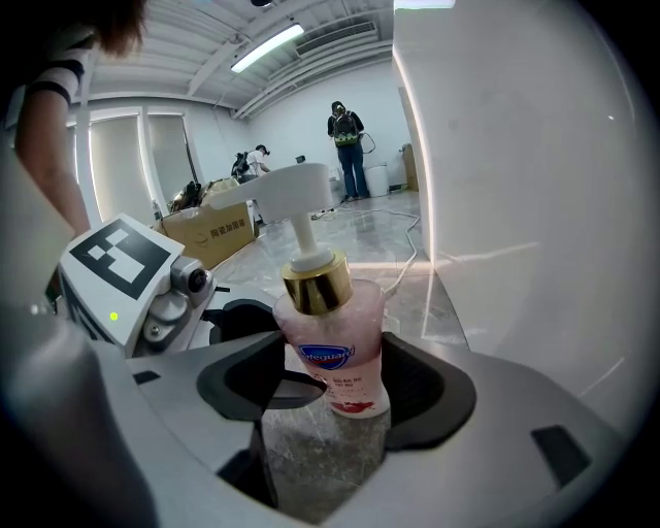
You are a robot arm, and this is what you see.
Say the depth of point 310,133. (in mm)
2515 millimetres

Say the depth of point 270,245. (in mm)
1041 millimetres

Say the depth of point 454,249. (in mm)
234 millimetres

